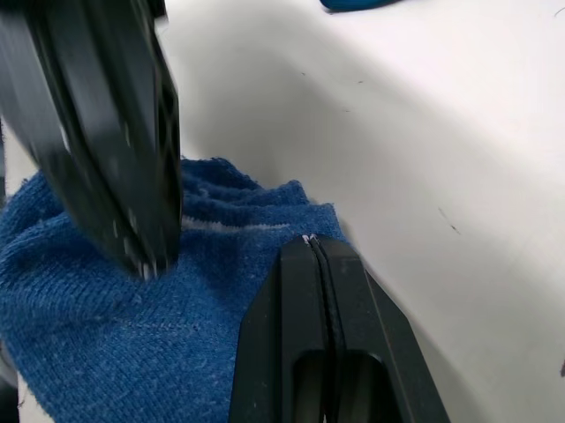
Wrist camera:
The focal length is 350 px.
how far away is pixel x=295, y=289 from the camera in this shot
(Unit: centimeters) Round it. Roughly 7 cm.
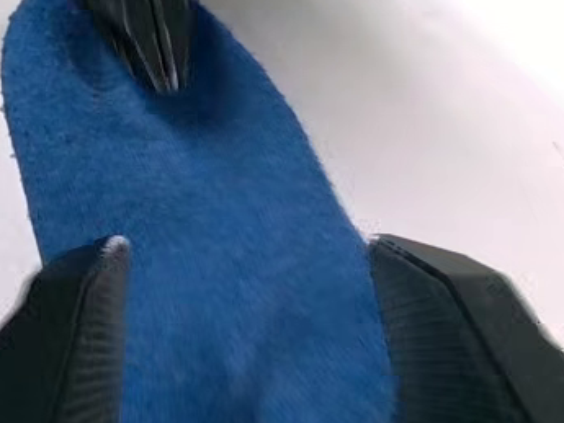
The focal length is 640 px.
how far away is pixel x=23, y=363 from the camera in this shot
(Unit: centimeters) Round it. Roughly 6 cm.
